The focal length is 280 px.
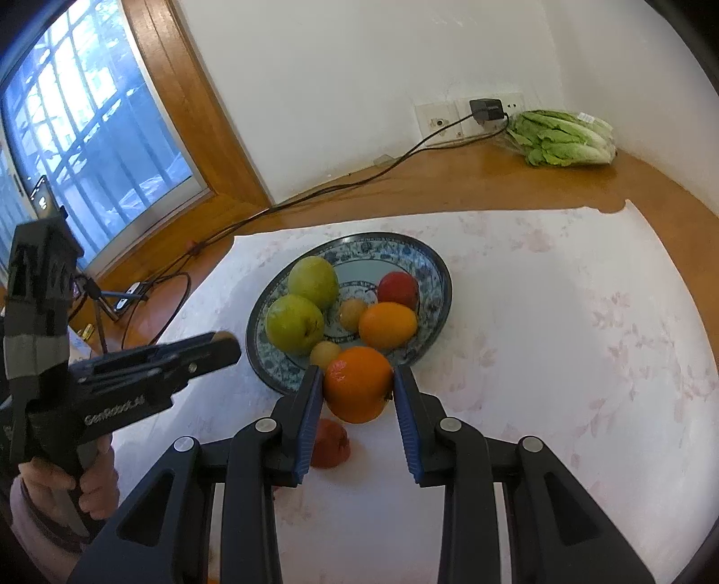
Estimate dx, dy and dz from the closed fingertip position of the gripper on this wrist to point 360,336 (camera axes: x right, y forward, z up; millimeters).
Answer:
(-1, 60, 13)

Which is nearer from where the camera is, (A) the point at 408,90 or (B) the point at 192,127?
(B) the point at 192,127

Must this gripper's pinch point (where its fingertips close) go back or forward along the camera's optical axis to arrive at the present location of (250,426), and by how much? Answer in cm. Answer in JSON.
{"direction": "back", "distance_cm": 5.4}

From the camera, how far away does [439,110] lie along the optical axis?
1.415 feet

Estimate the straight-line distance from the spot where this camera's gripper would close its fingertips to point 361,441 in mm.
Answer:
55

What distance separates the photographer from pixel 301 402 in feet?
0.30

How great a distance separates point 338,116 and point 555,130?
385 mm

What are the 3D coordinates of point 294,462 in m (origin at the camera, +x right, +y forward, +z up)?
(-0.019, 0.067, -0.045)

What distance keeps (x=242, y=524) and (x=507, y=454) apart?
73mm

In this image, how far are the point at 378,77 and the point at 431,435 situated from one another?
21.56 inches

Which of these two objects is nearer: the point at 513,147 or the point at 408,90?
the point at 513,147

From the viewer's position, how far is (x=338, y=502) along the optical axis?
131 millimetres

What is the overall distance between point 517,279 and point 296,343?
178 millimetres

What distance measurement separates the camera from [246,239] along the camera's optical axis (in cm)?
42.9

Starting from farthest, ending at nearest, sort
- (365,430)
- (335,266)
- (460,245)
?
(335,266), (460,245), (365,430)

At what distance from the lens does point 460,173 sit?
0.37 meters

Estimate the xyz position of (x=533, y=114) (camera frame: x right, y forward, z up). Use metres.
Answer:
(0.290, 0.317, 0.315)

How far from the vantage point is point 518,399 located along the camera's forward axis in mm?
139

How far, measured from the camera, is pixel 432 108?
0.43 metres

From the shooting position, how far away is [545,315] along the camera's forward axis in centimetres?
16.7

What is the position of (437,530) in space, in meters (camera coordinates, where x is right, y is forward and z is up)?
(0.040, 0.103, -0.119)

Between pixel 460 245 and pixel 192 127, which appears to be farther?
pixel 192 127

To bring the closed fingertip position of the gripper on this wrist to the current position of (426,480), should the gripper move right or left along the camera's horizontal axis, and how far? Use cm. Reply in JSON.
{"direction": "right", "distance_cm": 1.8}

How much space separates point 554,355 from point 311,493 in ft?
0.58

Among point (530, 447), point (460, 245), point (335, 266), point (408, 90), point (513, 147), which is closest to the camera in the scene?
point (530, 447)

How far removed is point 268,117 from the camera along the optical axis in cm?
40.2

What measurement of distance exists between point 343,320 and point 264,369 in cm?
7.2
